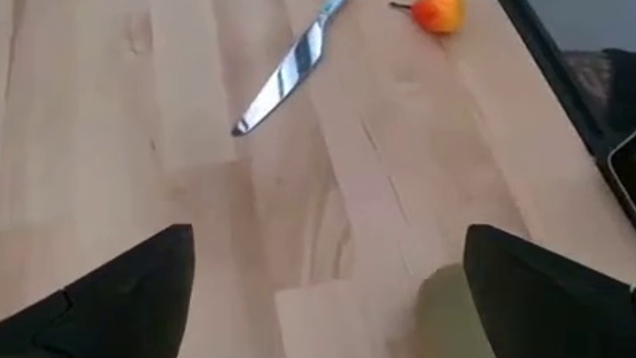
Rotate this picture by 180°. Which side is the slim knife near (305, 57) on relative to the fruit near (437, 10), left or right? Right.
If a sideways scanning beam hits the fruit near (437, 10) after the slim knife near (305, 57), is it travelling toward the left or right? Right.
